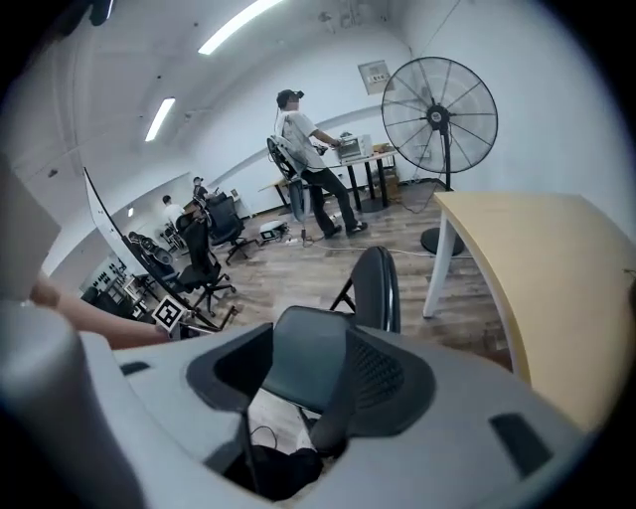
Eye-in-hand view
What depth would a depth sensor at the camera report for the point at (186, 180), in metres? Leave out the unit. 3.41
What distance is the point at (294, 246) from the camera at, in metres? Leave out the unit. 2.06
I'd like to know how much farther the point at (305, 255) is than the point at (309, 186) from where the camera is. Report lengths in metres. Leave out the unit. 0.34
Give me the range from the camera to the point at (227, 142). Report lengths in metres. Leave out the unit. 2.82
